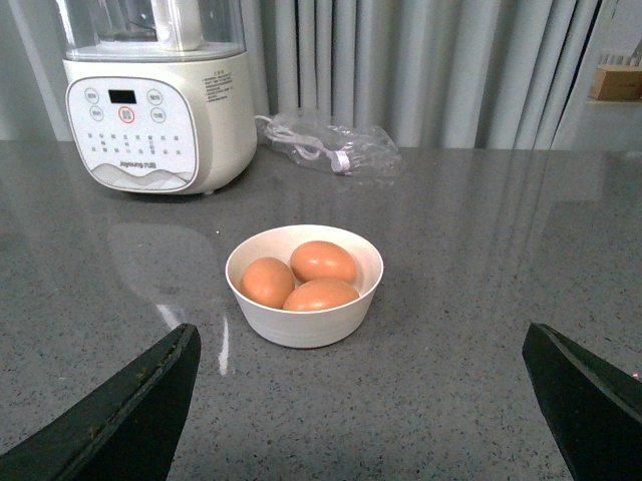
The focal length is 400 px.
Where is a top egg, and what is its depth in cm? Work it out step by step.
Location: (317, 260)
Edges: (290, 261), (354, 262)
Size in pixels = sqrt((354 - 290)^2 + (262 - 261)^2) = 64 px
Actual size ≈ 5.3 cm
Distance = focal length * actual size / size in pixels = 400 * 5.3 / 64 = 33.1 cm
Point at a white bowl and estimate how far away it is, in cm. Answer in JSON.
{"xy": [317, 328], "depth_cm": 26.9}
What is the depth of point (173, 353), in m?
0.084
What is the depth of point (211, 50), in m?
0.453
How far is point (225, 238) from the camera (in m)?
0.428
